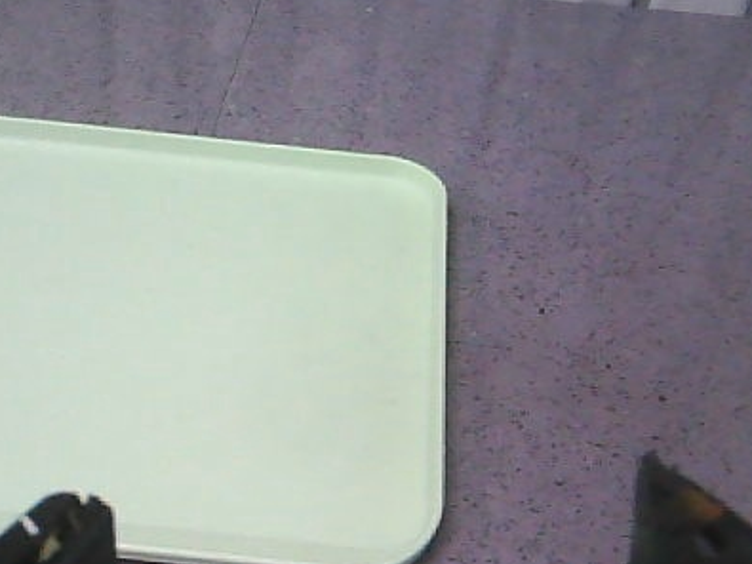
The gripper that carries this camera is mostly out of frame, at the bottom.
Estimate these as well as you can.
Input: what's the side-to-side gap from the fingers to the tray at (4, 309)
Report lengths in cm. Round it.
Output: left: 16
Input: Along the approach axis only, how far from the fingertips to the tray? Report lengths in cm. Round it.
Output: 30
